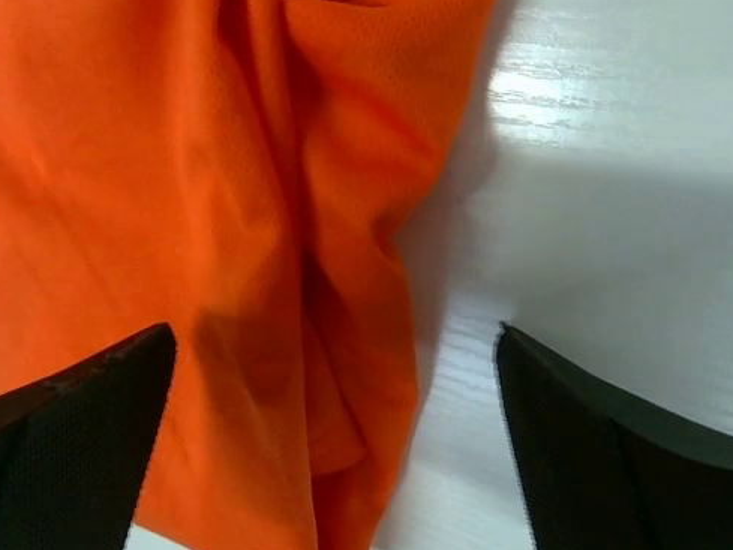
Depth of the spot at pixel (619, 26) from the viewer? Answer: 4.6 in
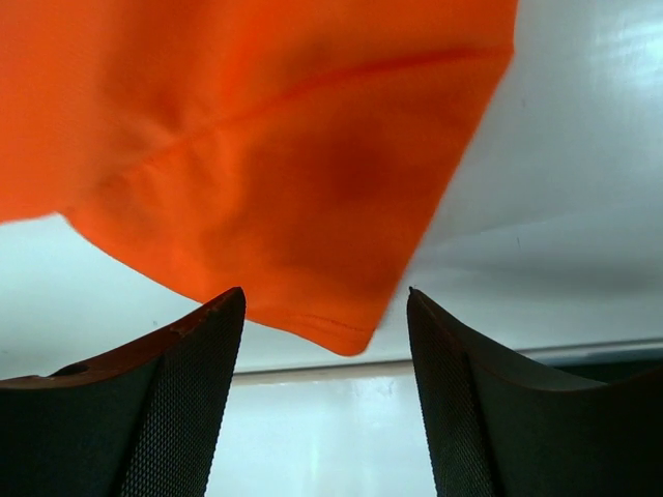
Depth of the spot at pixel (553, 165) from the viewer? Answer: 5.2 in
